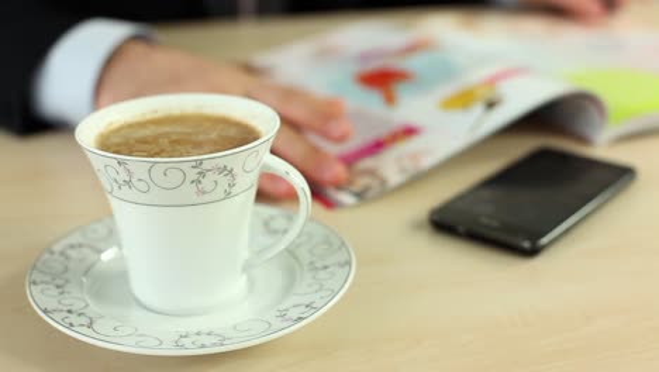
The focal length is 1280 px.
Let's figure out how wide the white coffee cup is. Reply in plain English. A grasp on the white coffee cup requires a jaw opening of about 3.4 inches.
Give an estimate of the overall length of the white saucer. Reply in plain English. The length of the white saucer is about 5.6 inches.
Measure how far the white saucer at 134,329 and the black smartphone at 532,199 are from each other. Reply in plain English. The white saucer at 134,329 and the black smartphone at 532,199 are 8.8 inches apart.
